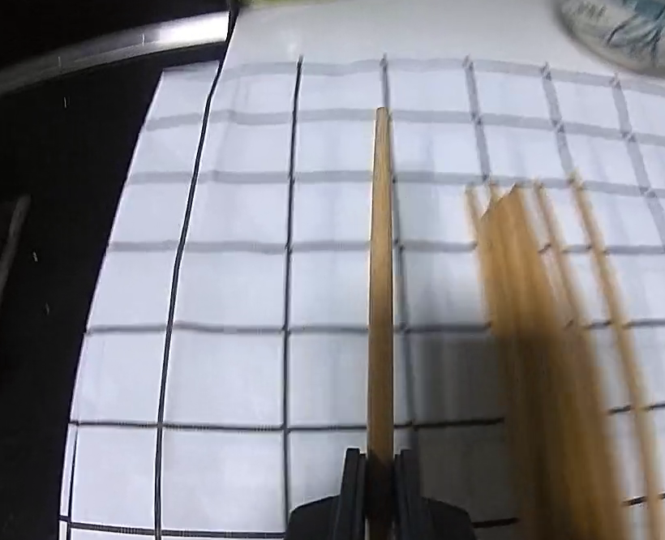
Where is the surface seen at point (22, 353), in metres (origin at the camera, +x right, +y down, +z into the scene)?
(-0.150, 0.034, 0.203)

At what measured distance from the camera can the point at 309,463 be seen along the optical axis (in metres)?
0.171

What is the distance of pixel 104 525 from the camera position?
0.153 metres

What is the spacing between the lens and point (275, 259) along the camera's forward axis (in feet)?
0.700

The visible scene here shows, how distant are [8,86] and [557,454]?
0.441 meters

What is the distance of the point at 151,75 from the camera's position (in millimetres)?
301

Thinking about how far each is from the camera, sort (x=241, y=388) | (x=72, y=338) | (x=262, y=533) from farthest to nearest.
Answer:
1. (x=72, y=338)
2. (x=241, y=388)
3. (x=262, y=533)

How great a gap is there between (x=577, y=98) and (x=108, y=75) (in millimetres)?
306

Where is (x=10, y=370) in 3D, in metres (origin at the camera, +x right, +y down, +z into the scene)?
(-0.156, 0.042, 0.199)

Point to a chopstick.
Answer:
(381, 281)

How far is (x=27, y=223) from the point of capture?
0.798 ft

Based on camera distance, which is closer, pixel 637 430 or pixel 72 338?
pixel 637 430

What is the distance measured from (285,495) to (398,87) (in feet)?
0.691

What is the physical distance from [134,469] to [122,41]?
29.7 centimetres

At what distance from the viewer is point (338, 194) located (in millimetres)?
230

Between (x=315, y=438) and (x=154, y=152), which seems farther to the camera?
(x=154, y=152)

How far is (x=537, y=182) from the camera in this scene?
23.5 cm

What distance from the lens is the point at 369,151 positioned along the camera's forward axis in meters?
0.242
